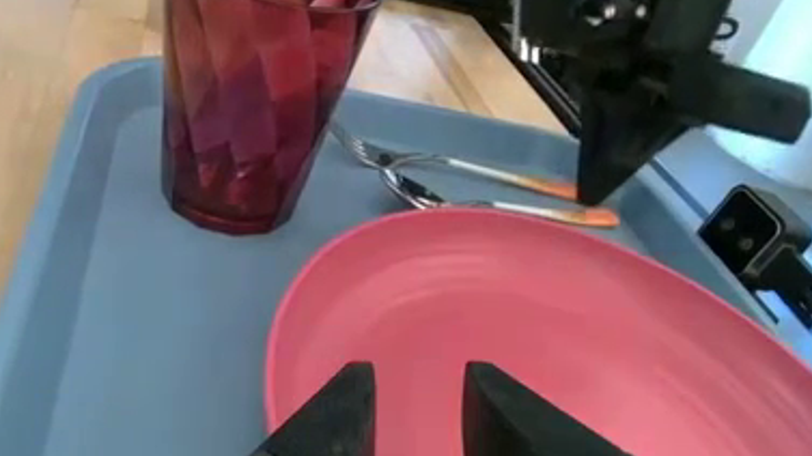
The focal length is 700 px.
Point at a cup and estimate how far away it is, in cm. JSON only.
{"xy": [270, 7], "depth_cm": 26.1}
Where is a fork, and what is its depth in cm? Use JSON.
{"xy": [380, 158], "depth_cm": 42.9}
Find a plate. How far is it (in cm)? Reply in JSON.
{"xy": [438, 289], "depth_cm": 33.0}
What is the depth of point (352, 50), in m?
0.291
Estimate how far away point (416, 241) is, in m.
0.325
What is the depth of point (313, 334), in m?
0.270
